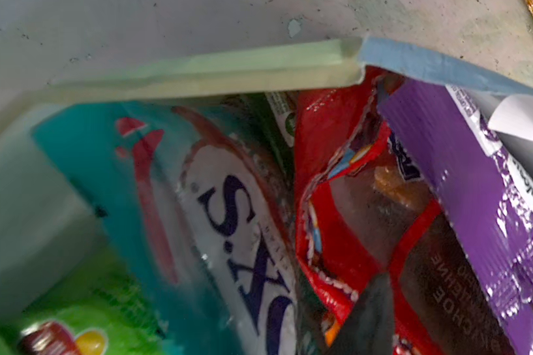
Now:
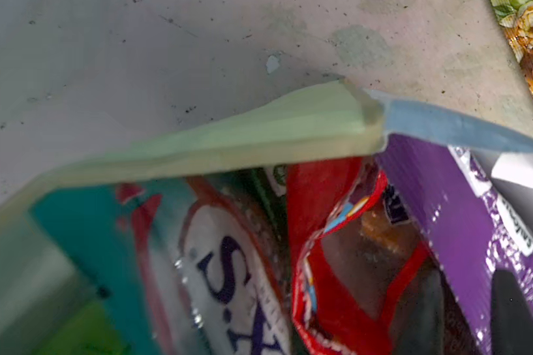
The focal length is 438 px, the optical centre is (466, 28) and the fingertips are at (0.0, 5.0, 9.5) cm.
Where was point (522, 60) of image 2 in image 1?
out of view
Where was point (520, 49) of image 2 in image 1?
out of view
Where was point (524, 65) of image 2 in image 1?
out of view
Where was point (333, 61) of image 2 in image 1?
[352, 25]
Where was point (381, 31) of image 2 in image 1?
out of view
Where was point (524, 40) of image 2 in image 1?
out of view
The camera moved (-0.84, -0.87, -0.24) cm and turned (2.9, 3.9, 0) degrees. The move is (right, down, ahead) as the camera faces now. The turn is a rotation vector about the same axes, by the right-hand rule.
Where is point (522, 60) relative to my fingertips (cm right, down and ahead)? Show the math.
In image 1: out of view, so can't triangulate
Depth: about 34.2 cm
Right of the camera: about 4.4 cm
Down from the camera: about 2.3 cm
Offset = (right, down, depth) - fingertips = (4.4, 2.3, 34.2) - (0.0, 5.0, 9.5) = (4.4, -2.7, 24.7) cm
Between the fingers? no
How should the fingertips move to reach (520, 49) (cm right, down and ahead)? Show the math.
In image 1: out of view, so can't triangulate
Depth: about 34.2 cm
Right of the camera = (x - centre x) * depth / focal length = (520 - 466) * 34.2 / 438 = 4.2 cm
Down from the camera = (y - centre y) * depth / focal length = (49 - 28) * 34.2 / 438 = 1.6 cm
Offset = (right, down, depth) - fingertips = (4.2, 1.6, 34.2) - (0.0, 5.0, 9.5) = (4.2, -3.4, 24.7) cm
Between the fingers? no
